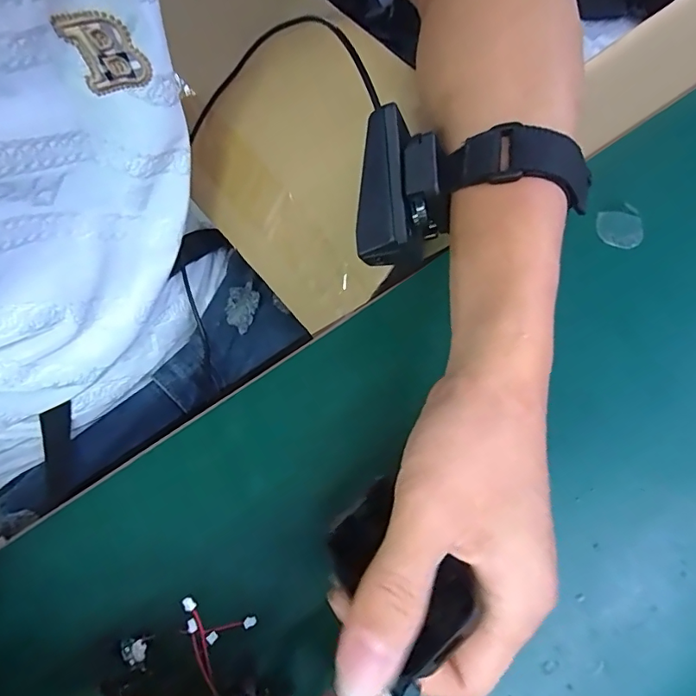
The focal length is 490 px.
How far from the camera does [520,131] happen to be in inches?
8.07

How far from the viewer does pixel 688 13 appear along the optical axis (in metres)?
0.616

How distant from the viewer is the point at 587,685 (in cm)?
22.6

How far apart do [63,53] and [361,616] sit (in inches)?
11.32

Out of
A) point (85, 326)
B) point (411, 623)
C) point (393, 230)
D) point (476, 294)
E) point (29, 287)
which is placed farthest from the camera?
point (85, 326)

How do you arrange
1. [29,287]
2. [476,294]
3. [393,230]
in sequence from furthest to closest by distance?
[29,287]
[393,230]
[476,294]

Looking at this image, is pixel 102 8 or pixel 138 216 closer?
pixel 102 8

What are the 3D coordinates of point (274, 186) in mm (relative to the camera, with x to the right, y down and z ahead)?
(-54, -119, 359)

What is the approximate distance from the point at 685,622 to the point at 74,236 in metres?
0.408

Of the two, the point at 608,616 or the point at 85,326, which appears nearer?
the point at 608,616

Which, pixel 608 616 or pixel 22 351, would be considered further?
pixel 22 351

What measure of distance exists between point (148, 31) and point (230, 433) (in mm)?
210

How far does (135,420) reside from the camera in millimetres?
381

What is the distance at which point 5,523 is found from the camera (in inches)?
14.72

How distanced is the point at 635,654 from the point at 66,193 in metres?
0.397

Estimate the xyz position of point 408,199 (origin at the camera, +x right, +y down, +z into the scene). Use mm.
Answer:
(27, -67, 218)

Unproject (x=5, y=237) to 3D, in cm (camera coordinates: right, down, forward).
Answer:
(-19.5, -6.3, 27.7)

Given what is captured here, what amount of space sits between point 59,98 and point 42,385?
0.187 m

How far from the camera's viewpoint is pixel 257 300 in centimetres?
43.8

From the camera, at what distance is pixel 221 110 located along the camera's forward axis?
373mm

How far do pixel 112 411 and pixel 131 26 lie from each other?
0.848ft

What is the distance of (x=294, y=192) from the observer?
1.144ft

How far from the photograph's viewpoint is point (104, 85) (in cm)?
26.1
